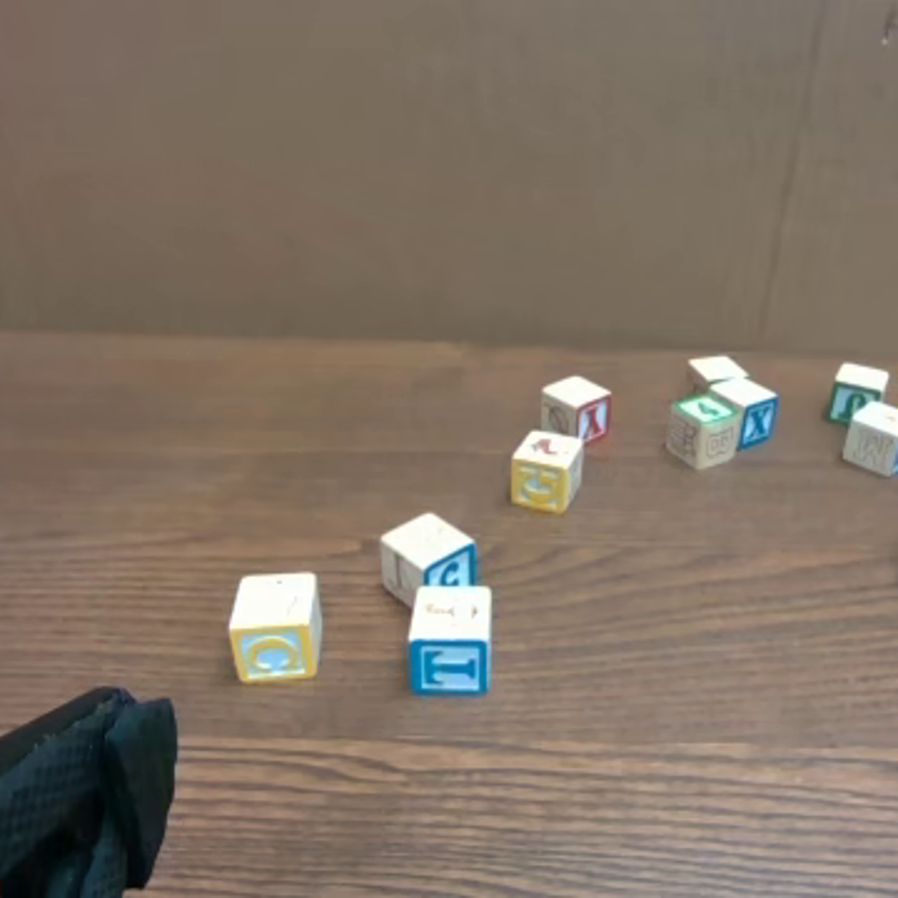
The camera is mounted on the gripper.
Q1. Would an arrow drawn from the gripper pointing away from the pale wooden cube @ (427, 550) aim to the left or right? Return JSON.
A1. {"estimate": "right"}

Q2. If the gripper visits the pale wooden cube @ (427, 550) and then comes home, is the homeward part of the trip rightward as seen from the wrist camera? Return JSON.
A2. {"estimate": "yes"}

